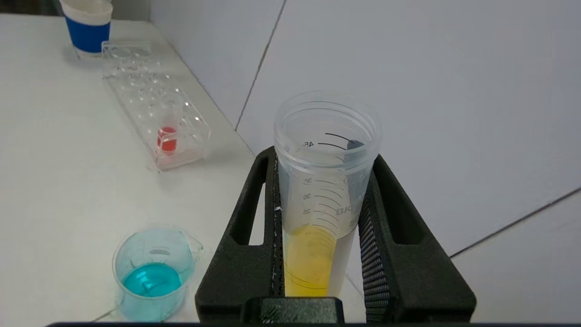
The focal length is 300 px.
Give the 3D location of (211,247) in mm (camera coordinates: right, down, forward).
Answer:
(-118, 116, 430)

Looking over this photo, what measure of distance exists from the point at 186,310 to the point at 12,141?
0.338 meters

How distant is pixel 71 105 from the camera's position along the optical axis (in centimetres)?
48.4

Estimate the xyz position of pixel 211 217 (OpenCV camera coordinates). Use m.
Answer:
(-0.127, 0.078, 0.460)

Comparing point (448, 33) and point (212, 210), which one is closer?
point (448, 33)

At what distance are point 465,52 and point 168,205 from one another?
42.4cm

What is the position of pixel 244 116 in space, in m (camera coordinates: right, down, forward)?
(-0.093, -0.097, 0.570)

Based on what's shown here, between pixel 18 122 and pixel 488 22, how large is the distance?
60.6 cm

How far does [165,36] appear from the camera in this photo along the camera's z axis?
70.4 centimetres

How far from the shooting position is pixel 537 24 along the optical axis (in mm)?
247

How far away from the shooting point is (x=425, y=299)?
0.217ft

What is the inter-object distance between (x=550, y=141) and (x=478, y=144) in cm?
5.6

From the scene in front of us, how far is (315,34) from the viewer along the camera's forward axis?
40.7 cm

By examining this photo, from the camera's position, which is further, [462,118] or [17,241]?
[17,241]

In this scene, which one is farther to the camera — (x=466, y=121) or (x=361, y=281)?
(x=361, y=281)

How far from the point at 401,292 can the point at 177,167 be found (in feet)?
1.565

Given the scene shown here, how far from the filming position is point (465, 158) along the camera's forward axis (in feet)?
1.029

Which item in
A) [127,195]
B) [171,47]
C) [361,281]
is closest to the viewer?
[127,195]

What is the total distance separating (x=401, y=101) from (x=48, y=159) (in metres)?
0.480

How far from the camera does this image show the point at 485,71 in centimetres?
28.0

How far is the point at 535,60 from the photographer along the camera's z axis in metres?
0.253

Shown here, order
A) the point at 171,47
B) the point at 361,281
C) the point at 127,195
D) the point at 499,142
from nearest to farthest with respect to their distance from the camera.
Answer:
the point at 499,142 → the point at 127,195 → the point at 361,281 → the point at 171,47

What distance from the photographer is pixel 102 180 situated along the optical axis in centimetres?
42.5
